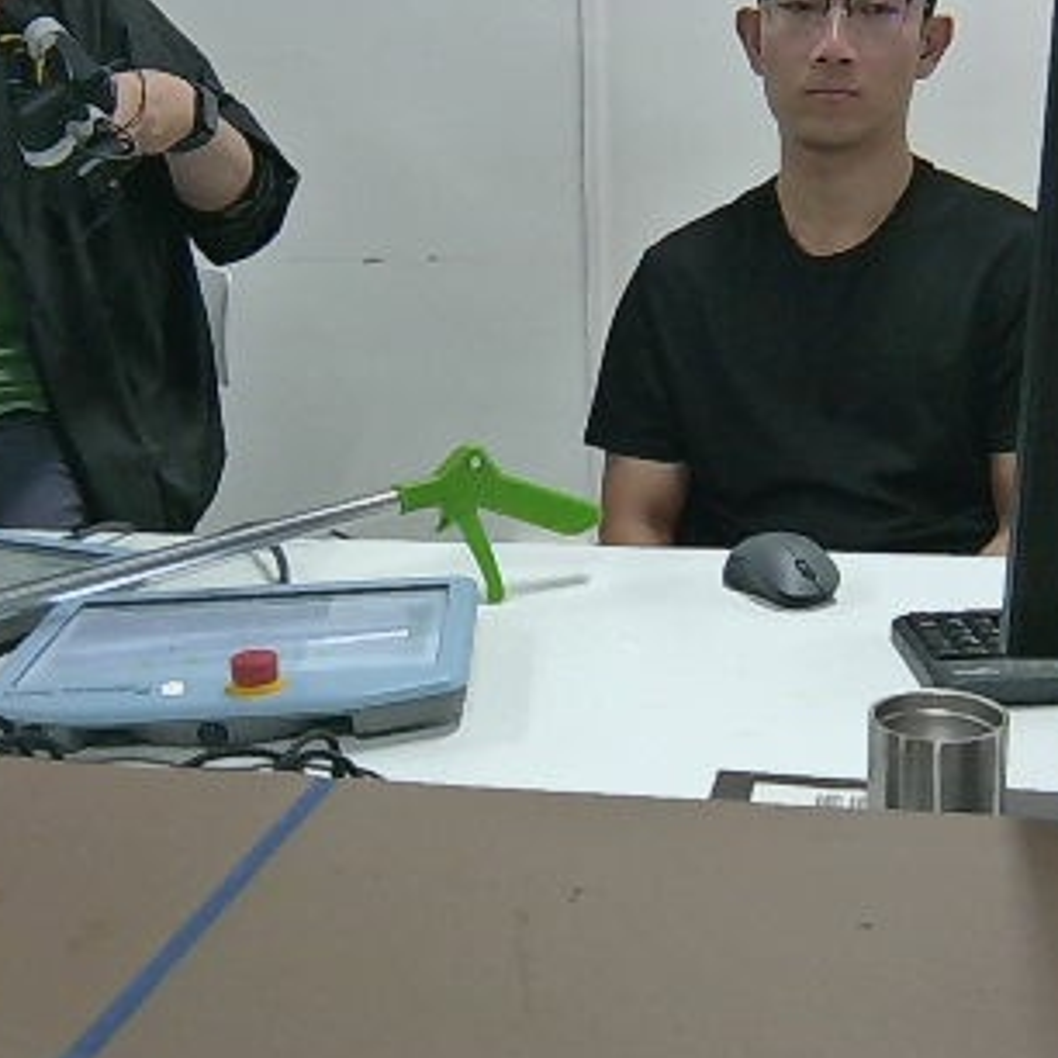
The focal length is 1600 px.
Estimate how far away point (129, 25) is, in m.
1.730
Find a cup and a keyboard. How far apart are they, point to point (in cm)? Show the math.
Cup: at (938, 741), depth ≈ 64.0 cm
Keyboard: at (952, 651), depth ≈ 102.2 cm
Difference in the image plane ≈ 8.6 cm
Depth difference = 102.2 - 64.0 = 38.2 cm
Straight-line distance = √(difference in the image plane² + depth difference²) = √(8.6² + 38.2²) = 39.2 cm
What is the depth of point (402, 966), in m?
0.515
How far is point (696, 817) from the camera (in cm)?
61.2
